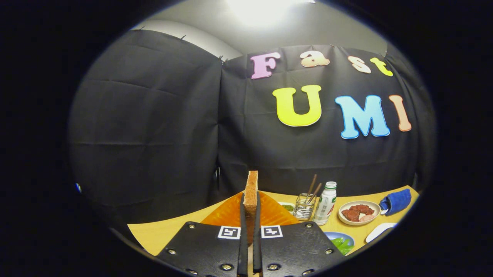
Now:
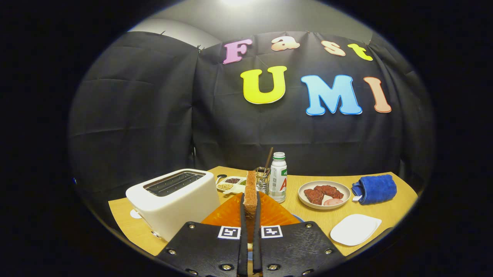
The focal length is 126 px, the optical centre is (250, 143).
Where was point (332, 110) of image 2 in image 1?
[365, 133]
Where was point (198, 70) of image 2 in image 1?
[224, 84]
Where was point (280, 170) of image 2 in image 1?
[331, 198]
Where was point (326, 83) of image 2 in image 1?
[358, 104]
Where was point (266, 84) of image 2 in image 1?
[301, 104]
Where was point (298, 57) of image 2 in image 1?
[329, 75]
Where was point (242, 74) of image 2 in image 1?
[274, 92]
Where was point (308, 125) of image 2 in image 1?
[343, 149]
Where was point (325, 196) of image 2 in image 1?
[360, 214]
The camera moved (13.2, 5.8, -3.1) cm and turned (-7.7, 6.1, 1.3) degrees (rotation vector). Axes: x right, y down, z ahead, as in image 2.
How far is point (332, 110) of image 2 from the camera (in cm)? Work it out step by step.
Same point in image 1: (365, 133)
Lens distortion: too large to triangulate
Estimated depth ~ 57.2 cm
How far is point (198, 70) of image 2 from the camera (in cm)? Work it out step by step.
Same point in image 1: (224, 84)
Lens distortion: too large to triangulate
Estimated depth ~ 90.3 cm
